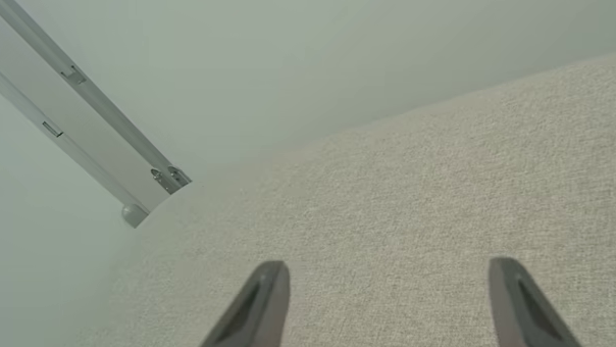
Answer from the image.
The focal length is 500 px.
(1) Quick one: depth of the surface at (474, 304)?
(a) 37.9cm (b) 89.0cm (c) 58.1cm (d) 24.7cm
Solution: d
(2) Next, the distance between the surface at (583, 255) and the surface at (593, 317).
(a) 12.3cm (b) 7.0cm (c) 4.0cm
Solution: c
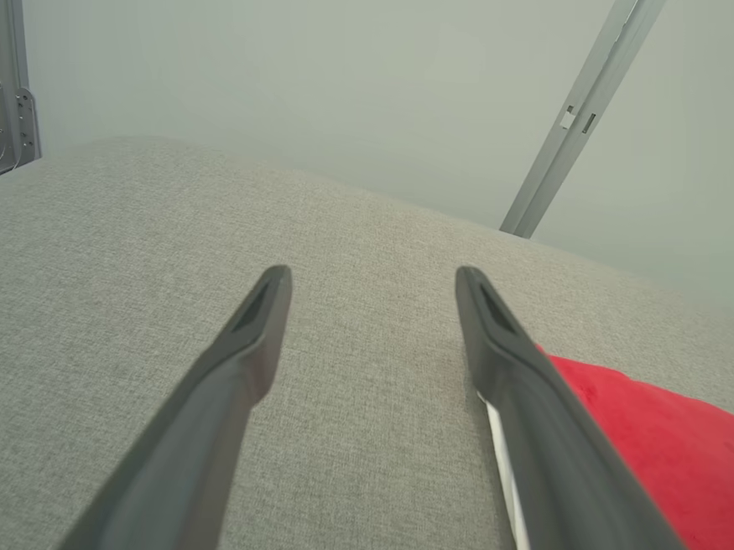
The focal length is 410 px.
(3) Quick one: depth of the surface at (161, 80)?
(a) 67.9cm (b) 48.3cm (c) 95.3cm (d) 34.4cm
Solution: a
(4) Next, the distance between the surface at (220, 257) and the surface at (632, 26).
(a) 224.6cm (b) 102.4cm (c) 151.7cm (d) 69.2cm
Solution: d
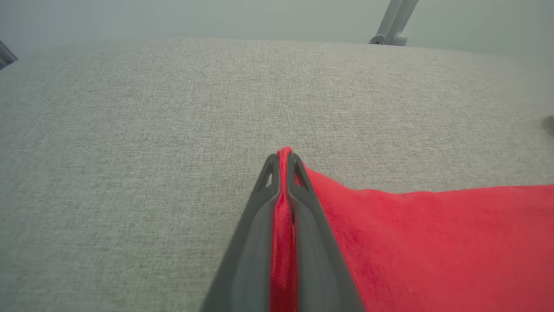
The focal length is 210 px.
(5) Quick one: depth of the surface at (361, 126)?
(a) 10.3cm (b) 4.4cm (c) 15.8cm (d) 6.7cm
Solution: c
(6) Next, the distance between the surface at (219, 178) and the surface at (251, 155).
Solution: 2.5cm
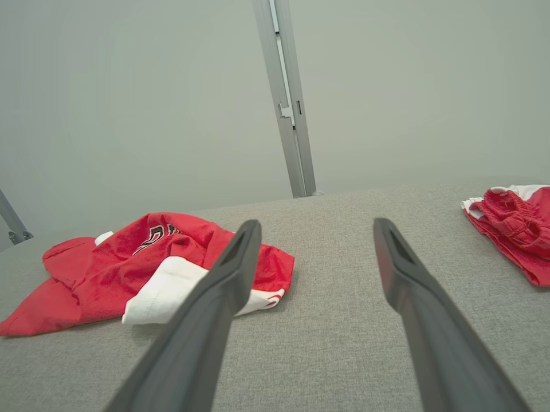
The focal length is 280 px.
(7) Quick one: depth of the surface at (464, 169)?
(a) 63.3cm (b) 120.5cm
Solution: a
(8) Next, the distance between the surface at (152, 100) and the surface at (149, 123).
(a) 9.2cm (b) 3.6cm (c) 5.7cm (d) 14.7cm
Solution: c
